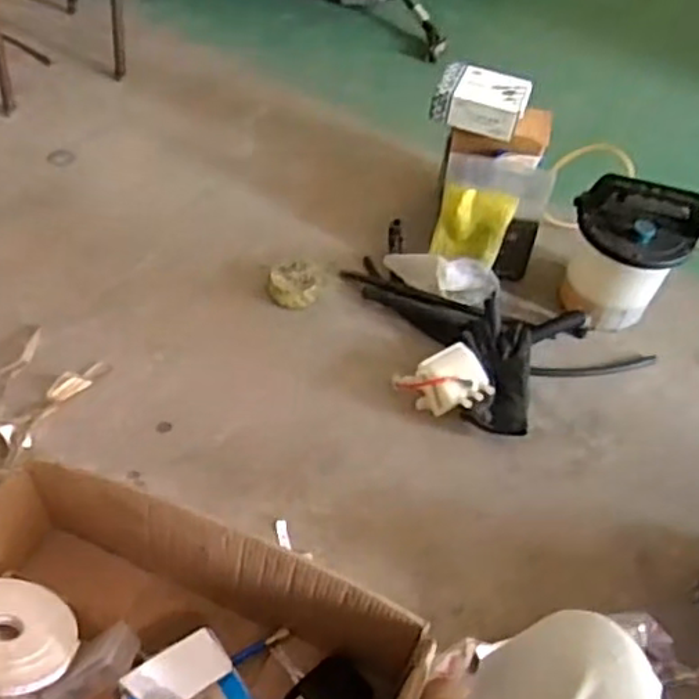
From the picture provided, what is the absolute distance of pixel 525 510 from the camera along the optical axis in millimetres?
1151

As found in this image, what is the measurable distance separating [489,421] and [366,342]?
0.822ft

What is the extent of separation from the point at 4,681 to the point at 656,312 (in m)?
1.163

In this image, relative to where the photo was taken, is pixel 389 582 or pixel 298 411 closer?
pixel 389 582

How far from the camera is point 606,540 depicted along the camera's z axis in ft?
3.707

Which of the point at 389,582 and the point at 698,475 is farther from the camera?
the point at 698,475

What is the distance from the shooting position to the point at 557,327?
1.396 m

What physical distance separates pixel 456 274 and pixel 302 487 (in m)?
0.418

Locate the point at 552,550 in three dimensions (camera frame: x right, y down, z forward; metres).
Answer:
(0.287, 0.285, 1.117)

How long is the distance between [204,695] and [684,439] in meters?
0.848

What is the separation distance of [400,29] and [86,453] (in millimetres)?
1389

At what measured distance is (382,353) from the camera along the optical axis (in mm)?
1335

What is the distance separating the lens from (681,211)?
4.391 ft

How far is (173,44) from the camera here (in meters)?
1.959

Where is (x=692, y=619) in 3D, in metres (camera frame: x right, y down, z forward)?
(0.445, 0.352, 1.030)

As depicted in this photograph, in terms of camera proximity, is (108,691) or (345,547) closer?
(108,691)

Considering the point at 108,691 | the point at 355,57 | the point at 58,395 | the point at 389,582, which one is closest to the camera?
the point at 108,691

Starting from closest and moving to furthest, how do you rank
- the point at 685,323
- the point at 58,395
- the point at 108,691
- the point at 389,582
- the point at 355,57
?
the point at 108,691 < the point at 389,582 < the point at 58,395 < the point at 685,323 < the point at 355,57

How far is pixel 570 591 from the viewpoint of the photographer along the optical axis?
1.084 m

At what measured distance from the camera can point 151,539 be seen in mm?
985

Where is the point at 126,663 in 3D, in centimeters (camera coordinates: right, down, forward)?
(-25.9, 36.5, 88.0)

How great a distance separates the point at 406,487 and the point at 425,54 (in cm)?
123.9

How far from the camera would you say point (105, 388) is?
125.6 cm
